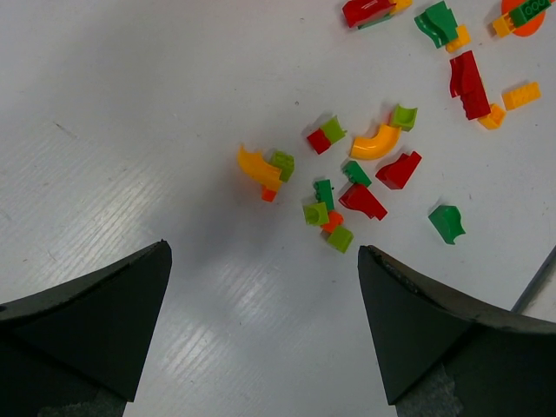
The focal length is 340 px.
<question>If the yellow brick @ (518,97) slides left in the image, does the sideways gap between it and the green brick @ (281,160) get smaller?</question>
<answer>Yes</answer>
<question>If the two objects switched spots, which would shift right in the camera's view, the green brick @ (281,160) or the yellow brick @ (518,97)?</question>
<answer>The green brick</answer>
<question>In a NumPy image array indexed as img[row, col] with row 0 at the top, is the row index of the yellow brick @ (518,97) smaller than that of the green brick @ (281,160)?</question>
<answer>Yes</answer>
